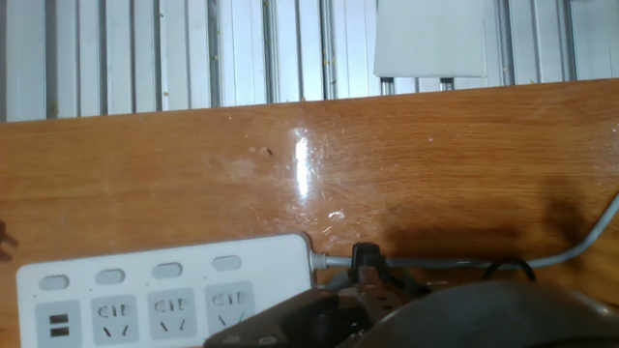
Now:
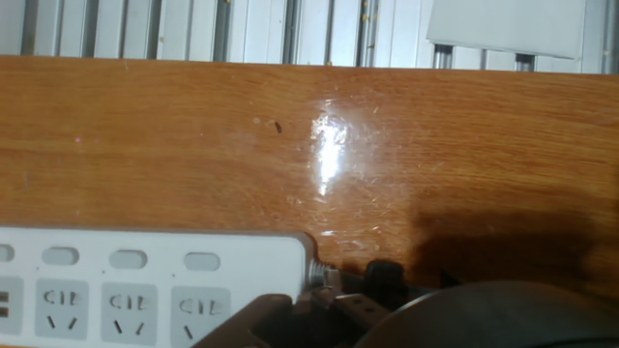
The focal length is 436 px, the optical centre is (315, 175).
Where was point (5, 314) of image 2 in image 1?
[66, 333]
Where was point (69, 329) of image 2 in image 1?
[123, 335]
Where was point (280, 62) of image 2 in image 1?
[265, 102]
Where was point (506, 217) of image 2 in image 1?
[449, 199]
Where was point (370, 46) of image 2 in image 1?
[333, 82]
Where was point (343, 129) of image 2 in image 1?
[321, 148]
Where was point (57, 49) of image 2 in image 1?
[78, 111]
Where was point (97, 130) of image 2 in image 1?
[121, 173]
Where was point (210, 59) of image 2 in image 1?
[209, 106]
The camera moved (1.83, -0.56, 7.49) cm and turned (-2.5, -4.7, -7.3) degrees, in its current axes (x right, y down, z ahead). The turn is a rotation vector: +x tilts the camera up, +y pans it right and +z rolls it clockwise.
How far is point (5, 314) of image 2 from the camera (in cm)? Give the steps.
Same point in image 1: (66, 333)
Lens distortion: small
Corrected for the turn = (66, 333) rotated by (2.5, 4.7, 7.3) degrees = (99, 277)
Shift in x = 99 - 5 = 94 px
Pixels from centre = 99 - 315 = -216 px
Depth = (focal length * move right - pixels from centre * move ahead) / shift = (436 * 1.83 - (-216) * 7.49) / 94 = (797.88 - (-1617.84)) / 94 = 2415.72 / 94 = 25.7 cm
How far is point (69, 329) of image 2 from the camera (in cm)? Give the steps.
Same point in image 1: (123, 335)
Lens distortion: small
Corrected for the turn = (123, 335) rotated by (2.5, 4.7, 7.3) degrees = (150, 287)
Shift in x = 150 - 69 = 81 px
Pixels from centre = 150 - 315 = -165 px
Depth = (focal length * move right - pixels from centre * move ahead) / shift = (436 * 1.83 - (-165) * 7.49) / 81 = (797.88 - (-1235.85)) / 81 = 2033.73 / 81 = 25.1 cm
